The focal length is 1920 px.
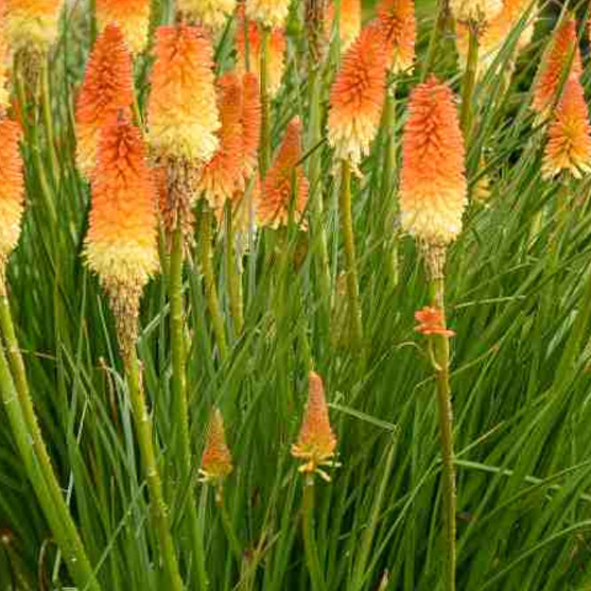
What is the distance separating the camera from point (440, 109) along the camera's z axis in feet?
7.79

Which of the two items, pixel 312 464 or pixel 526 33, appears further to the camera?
pixel 526 33

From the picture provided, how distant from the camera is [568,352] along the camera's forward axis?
2.72 meters

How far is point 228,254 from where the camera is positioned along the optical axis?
9.67ft

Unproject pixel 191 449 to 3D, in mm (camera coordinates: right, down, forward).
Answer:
(-147, 217, 2707)

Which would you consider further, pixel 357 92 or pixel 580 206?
pixel 580 206

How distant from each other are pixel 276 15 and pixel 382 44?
24 cm

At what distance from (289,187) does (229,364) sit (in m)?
0.29

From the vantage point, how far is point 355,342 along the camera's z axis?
2.75 m

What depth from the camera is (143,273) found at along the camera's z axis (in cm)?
240

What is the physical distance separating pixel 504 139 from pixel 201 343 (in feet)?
3.63

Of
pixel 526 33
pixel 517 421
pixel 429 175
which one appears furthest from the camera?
pixel 526 33

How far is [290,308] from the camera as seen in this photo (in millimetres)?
2788

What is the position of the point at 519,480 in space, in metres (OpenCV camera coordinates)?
(0.32, 0.26, 2.70)

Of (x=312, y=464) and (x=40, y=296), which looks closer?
(x=312, y=464)

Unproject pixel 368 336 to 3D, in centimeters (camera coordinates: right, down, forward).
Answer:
(11, 6, 282)

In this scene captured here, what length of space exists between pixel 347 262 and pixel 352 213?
15.1 inches

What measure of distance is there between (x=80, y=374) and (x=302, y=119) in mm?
911

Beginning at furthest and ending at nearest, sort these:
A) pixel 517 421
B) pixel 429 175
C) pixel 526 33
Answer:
pixel 526 33, pixel 517 421, pixel 429 175

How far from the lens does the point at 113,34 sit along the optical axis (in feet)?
8.35

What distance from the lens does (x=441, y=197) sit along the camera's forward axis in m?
2.35

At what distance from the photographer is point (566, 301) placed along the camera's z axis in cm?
300

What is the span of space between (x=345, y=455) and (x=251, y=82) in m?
0.57
